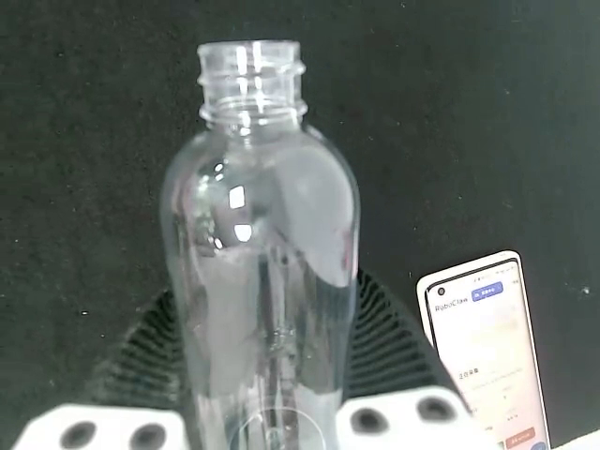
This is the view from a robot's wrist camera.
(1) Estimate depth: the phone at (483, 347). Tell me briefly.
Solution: About 26.8 cm from the camera.
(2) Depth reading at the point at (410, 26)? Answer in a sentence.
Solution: The camera is 24.4 cm from the point at (410, 26).
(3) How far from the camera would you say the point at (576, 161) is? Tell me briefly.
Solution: Estimated at 27.8 cm.
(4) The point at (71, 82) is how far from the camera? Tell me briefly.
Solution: 20.4 cm, roughly.
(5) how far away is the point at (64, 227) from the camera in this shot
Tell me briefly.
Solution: Depth: 20.7 cm.
